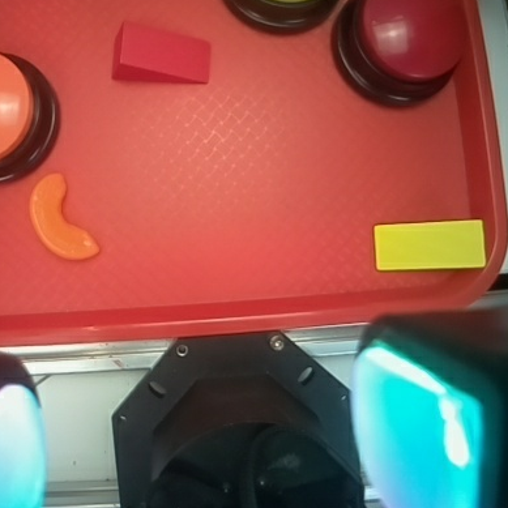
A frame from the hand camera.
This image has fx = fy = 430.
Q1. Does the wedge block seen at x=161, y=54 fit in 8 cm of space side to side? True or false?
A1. True

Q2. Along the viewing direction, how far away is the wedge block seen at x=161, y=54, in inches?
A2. 10.7 in.

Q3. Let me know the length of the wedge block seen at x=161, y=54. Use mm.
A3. Probably 63 mm.

